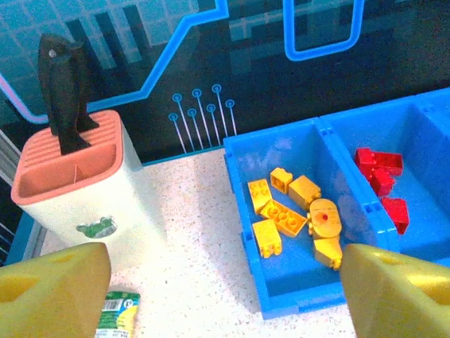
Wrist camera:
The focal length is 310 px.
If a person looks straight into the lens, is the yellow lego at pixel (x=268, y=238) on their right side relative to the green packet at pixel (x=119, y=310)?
no
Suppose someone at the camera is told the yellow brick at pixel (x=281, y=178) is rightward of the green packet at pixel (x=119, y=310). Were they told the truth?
yes
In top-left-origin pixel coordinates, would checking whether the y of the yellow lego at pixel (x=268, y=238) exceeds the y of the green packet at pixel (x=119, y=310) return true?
no
